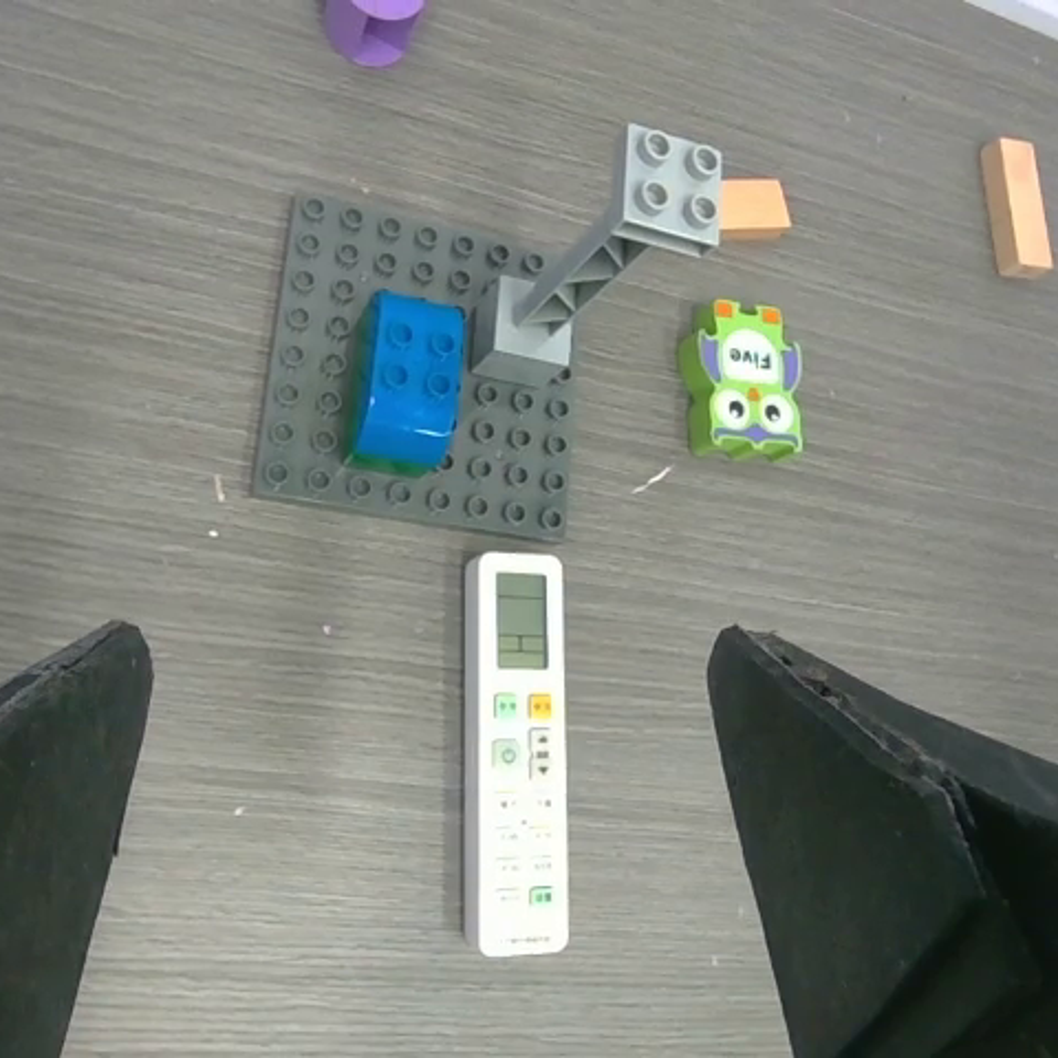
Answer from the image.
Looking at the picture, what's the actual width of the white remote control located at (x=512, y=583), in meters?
roughly 0.038 m

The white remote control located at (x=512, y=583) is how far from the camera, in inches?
roughly 14.7 in

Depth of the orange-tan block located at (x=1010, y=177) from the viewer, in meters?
roughly 0.514 m

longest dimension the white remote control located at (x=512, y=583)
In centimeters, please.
roughly 14.8 cm

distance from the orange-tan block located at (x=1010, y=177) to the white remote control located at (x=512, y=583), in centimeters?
roughly 37.8 cm

